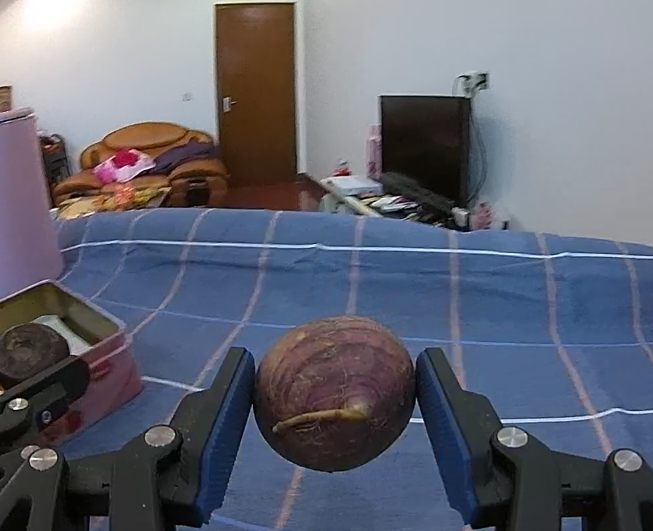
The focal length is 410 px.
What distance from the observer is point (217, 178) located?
3215 mm

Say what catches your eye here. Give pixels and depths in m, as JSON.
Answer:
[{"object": "tin", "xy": [108, 352], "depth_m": 0.231}, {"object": "cloth-covered table", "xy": [395, 272], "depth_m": 0.362}, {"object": "stem", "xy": [328, 414], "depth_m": 0.096}]

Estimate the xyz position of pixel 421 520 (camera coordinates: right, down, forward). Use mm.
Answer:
(45, 124, 166)

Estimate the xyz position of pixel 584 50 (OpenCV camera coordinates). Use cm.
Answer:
(80.1, -65.9, 95.1)

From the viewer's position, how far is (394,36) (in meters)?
2.11

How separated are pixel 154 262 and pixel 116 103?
410.8 centimetres

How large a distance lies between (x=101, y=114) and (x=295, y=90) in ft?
6.95

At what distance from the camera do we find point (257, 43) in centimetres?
385.9

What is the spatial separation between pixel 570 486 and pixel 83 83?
4649mm

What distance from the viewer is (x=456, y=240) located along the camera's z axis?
0.36m

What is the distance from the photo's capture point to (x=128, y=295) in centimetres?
38.8

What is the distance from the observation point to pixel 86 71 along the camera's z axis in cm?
337.9

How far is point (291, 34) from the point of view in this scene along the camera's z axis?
393.0 centimetres

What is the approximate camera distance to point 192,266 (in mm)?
406

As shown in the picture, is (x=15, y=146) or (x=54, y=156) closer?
(x=15, y=146)

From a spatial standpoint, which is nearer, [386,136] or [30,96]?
[386,136]

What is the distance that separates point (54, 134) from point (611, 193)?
4.62 metres

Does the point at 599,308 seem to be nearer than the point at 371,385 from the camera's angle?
No
